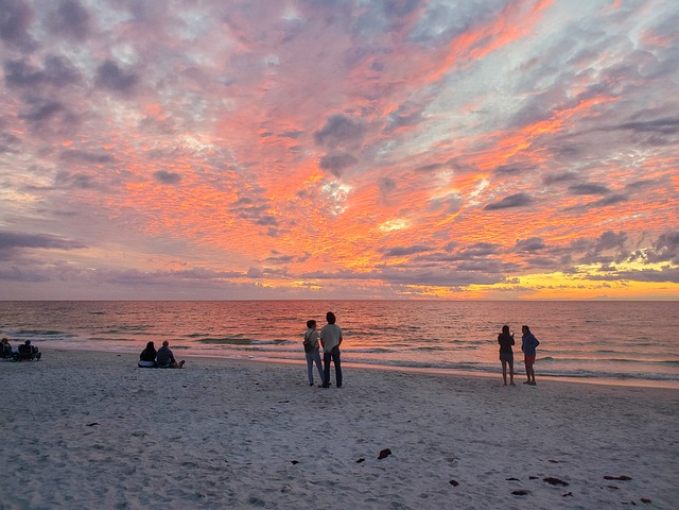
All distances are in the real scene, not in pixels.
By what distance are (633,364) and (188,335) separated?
4823cm

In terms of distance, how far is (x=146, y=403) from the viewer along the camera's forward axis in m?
12.6

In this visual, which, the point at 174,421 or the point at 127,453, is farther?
the point at 174,421

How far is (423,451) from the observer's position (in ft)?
29.4

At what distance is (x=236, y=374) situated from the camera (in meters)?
19.4

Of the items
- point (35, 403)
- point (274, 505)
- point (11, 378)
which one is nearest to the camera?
point (274, 505)

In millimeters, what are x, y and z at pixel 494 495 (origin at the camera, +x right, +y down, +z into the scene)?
(2577, 3984, 6773)

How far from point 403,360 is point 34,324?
78477 millimetres

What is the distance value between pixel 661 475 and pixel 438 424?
4.88m

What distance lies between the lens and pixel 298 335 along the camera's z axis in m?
55.8

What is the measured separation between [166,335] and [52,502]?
51323mm

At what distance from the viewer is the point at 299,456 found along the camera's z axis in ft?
27.6

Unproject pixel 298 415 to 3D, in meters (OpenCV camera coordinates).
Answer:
(-1.16, 4.57, 11.61)

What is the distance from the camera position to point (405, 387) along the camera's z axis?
17.1 meters

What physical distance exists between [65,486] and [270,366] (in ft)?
63.3

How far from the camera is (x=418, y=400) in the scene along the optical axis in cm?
1453

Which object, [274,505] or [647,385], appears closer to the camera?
[274,505]

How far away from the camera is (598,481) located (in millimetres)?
7441

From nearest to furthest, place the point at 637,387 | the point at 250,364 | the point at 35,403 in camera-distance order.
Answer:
the point at 35,403 → the point at 637,387 → the point at 250,364

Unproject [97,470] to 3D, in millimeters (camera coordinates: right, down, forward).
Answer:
(-4309, 3819, 7262)

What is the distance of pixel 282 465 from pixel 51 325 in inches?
3285

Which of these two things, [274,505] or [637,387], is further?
[637,387]

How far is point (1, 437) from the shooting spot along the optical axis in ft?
29.3
